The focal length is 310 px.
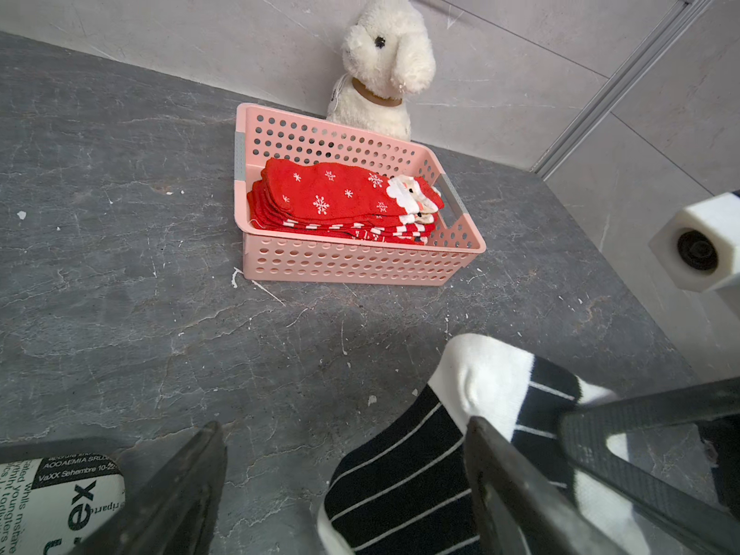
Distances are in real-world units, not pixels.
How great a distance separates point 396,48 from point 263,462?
1.473ft

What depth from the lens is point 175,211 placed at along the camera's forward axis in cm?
34.3

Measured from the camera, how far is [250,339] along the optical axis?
297 millimetres

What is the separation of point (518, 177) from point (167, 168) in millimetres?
753

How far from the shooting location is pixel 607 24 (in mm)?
642

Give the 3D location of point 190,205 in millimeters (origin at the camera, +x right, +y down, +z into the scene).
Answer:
(-217, -82, 356)

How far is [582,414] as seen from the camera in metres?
0.123

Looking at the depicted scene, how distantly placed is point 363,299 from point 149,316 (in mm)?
225

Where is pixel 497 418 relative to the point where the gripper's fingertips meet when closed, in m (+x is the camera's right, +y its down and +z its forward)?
(0.054, 0.002, 0.023)

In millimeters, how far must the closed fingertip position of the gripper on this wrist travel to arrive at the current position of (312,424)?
201

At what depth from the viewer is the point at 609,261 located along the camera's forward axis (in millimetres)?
744

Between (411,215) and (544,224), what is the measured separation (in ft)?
1.341

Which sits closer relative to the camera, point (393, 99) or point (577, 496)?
point (577, 496)

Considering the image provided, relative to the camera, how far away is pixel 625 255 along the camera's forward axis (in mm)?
721

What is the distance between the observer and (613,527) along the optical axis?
11.2cm

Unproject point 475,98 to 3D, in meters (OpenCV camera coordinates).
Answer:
(0.228, -0.368, 0.687)

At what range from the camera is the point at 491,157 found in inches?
32.28

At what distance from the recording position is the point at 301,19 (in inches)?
19.76

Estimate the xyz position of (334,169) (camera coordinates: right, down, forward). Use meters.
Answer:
(-0.049, -0.138, 0.413)

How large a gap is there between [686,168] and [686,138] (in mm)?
56

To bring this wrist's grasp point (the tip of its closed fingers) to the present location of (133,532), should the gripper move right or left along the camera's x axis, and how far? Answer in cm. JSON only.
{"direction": "left", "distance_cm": 3.7}

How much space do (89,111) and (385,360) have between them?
1.593ft

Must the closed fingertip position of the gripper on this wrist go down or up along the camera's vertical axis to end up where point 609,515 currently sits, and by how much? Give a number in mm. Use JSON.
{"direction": "down", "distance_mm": 28}

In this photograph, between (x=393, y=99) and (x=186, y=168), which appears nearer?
(x=186, y=168)

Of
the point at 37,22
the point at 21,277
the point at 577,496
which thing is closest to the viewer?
the point at 577,496

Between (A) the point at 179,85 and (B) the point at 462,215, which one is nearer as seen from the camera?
(B) the point at 462,215

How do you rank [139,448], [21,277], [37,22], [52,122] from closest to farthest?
[139,448] → [21,277] → [52,122] → [37,22]
